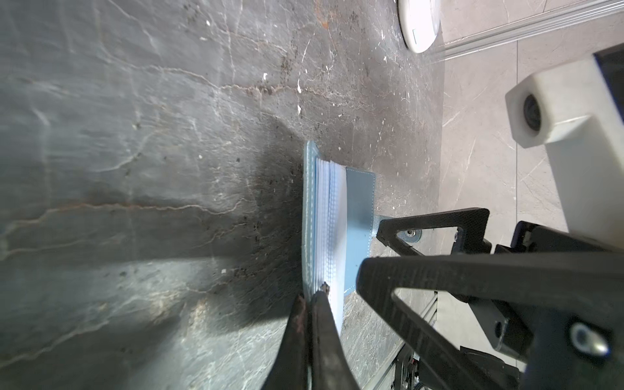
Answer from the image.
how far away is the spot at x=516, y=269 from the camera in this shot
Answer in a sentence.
The spot at x=516, y=269 has a depth from the camera of 6.7 centimeters.
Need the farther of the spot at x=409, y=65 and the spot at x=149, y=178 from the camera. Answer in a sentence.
Comparing the spot at x=409, y=65 with the spot at x=149, y=178, the object at greater depth is the spot at x=409, y=65.
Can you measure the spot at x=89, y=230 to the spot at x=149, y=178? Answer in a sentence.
The straight-line distance between the spot at x=89, y=230 and the spot at x=149, y=178 is 2.2 centimeters.
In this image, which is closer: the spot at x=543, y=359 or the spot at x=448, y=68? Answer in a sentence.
In the depth comparison of the spot at x=543, y=359 and the spot at x=448, y=68, the closer one is the spot at x=543, y=359.
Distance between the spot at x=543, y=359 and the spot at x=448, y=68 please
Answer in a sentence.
The vector from the spot at x=543, y=359 to the spot at x=448, y=68 has a length of 87.3 centimeters.
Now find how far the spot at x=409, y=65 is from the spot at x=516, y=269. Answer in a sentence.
In the real scene, the spot at x=516, y=269 and the spot at x=409, y=65 are separated by 36.1 centimeters, point to point.
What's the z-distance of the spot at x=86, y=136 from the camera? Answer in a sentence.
Judging by eye, the spot at x=86, y=136 is 6.6 centimeters from the camera.
